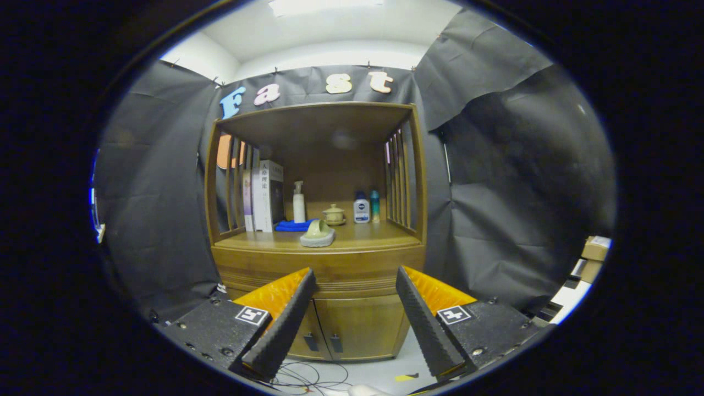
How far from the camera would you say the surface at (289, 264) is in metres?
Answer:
Roughly 0.349 m
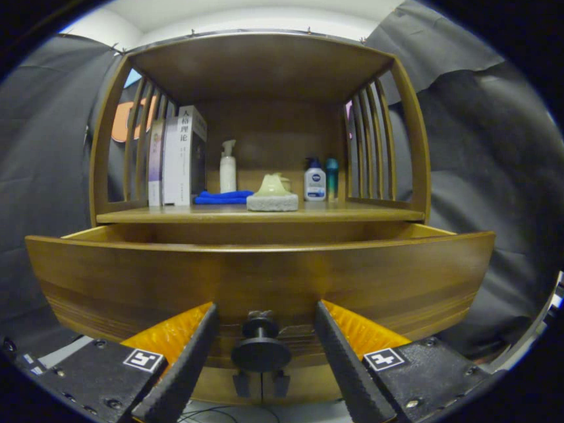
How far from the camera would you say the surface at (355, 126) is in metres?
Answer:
Roughly 0.520 m
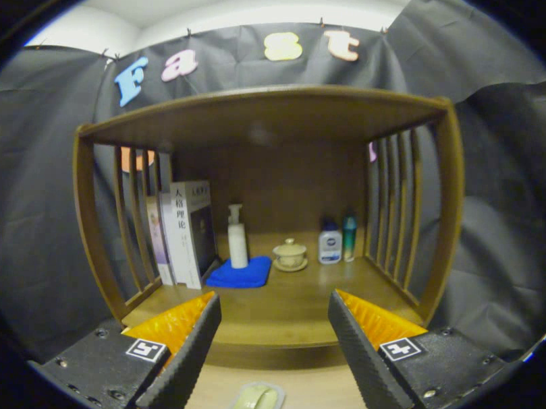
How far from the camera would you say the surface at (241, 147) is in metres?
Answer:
Roughly 0.556 m
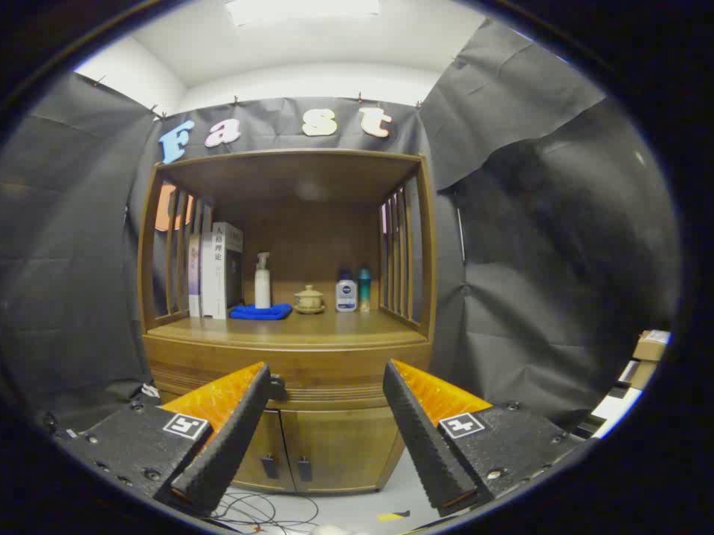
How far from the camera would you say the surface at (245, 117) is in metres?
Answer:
Roughly 1.020 m
